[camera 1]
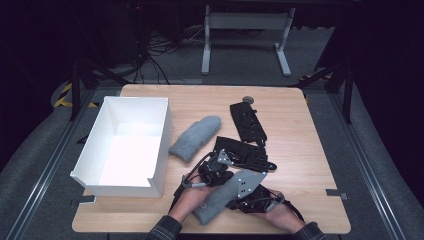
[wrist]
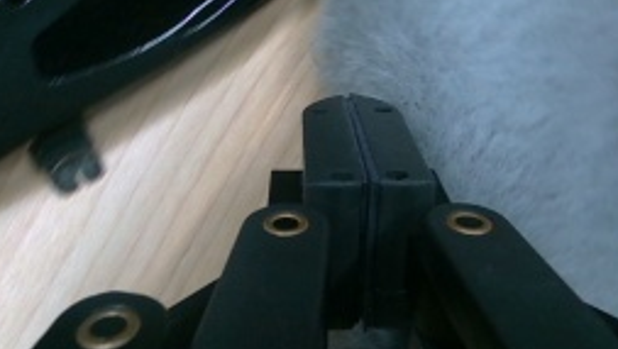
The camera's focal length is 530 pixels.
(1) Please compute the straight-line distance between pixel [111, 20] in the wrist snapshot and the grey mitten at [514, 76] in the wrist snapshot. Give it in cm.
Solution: Approx. 9.1 centimetres.
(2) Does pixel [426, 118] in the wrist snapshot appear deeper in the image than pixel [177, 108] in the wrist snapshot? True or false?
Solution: False.
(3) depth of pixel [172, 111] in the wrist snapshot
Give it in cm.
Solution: Approx. 12.9 centimetres.
